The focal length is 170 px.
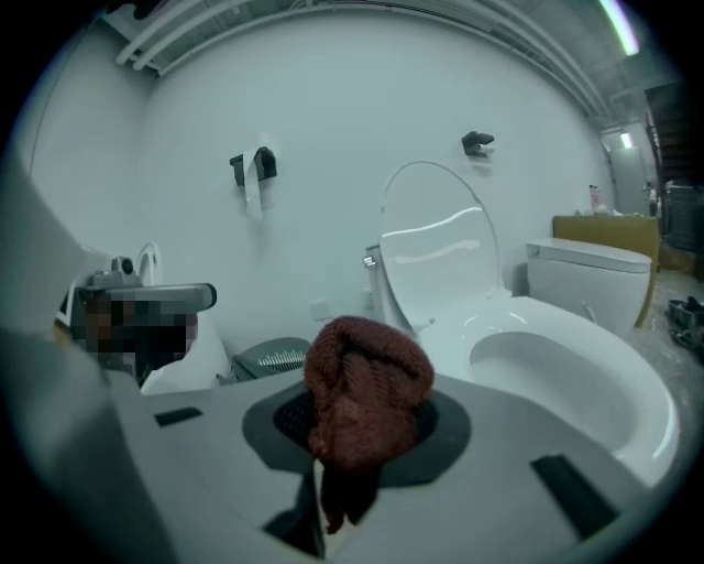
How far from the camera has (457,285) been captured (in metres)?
0.398

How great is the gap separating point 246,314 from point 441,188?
0.972 m

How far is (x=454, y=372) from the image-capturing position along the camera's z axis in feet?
0.687

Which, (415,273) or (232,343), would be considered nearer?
(415,273)

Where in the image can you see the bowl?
(572, 380)

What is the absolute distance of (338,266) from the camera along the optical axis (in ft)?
2.417

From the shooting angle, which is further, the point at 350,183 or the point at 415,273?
the point at 350,183

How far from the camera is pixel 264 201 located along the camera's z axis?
0.647 m

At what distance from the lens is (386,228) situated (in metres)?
0.386

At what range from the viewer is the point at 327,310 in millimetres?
769

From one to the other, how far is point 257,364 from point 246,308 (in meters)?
0.290

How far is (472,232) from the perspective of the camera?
0.403 metres

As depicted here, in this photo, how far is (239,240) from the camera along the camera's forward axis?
67.0 cm

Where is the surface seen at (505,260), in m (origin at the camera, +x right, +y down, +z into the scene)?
(0.898, -0.120, 0.817)

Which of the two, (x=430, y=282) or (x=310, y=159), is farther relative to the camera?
(x=310, y=159)

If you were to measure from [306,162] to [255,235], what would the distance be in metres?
0.399

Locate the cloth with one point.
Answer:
(366,386)

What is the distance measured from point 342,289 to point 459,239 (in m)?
0.519

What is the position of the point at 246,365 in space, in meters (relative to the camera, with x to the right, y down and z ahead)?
(-0.444, 0.338, 0.544)
